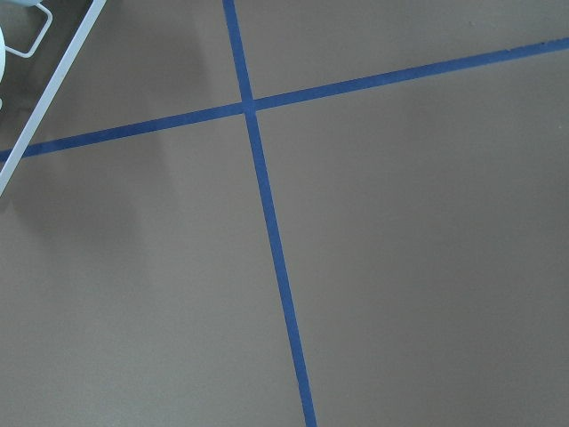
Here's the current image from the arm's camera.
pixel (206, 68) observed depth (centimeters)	36.7
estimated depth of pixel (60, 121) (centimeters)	37.1
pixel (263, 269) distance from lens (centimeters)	37.6
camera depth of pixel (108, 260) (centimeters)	37.8
